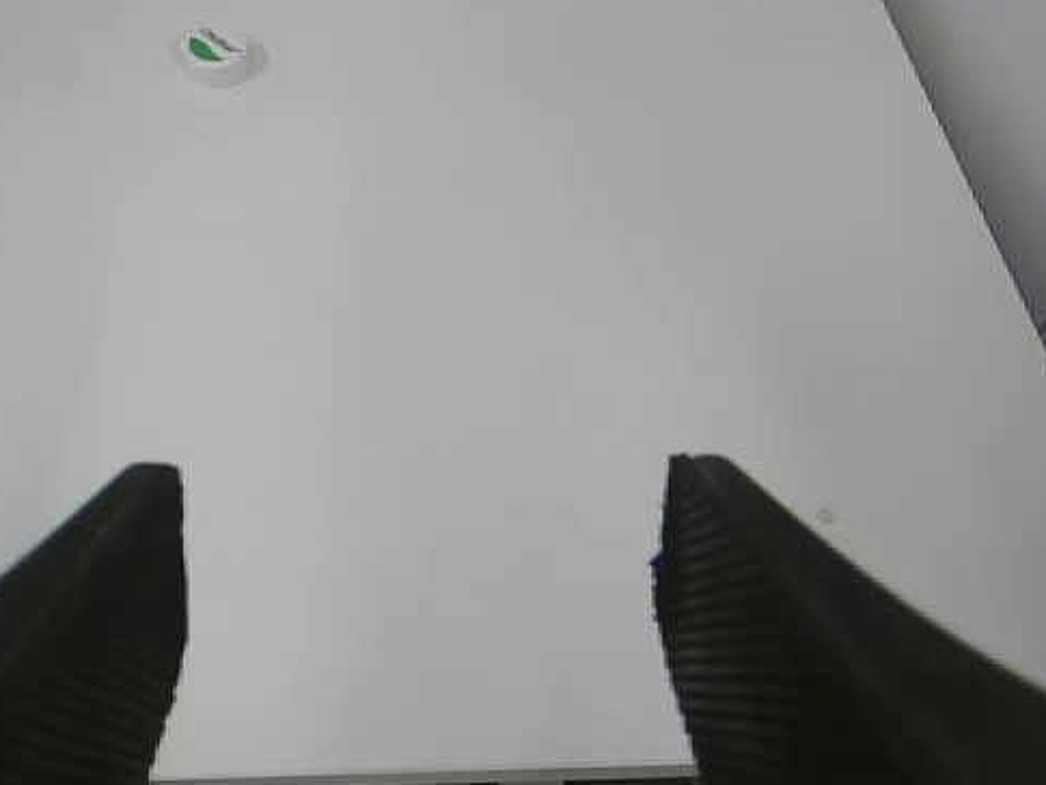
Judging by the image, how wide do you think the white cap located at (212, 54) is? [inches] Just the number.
1.2
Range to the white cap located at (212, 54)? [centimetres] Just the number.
49.4
